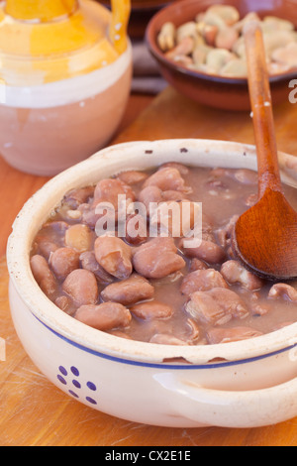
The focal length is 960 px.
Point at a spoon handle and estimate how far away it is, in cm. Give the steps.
Position in the image: (261, 110)
Edges: (251, 21), (273, 189)
Span in pixels = √((273 - 251)² + (189 - 21)²) = 169 px
Real span ≈ 9.2 cm
Distance from the camera = focal length · real span / span in pixels = 960 · 9.2 / 169 = 52.3 cm
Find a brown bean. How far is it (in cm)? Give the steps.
Position in the image: (216, 306)
Edges: (186, 305), (246, 307)
Span in pixels = √((246 - 186)² + (307 - 305)²) = 60 px
Real span ≈ 2.7 cm
Distance from the camera = focal length · real span / span in pixels = 960 · 2.7 / 60 = 43.2 cm
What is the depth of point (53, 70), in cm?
57.7
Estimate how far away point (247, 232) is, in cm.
47.1
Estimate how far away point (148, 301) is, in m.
0.447
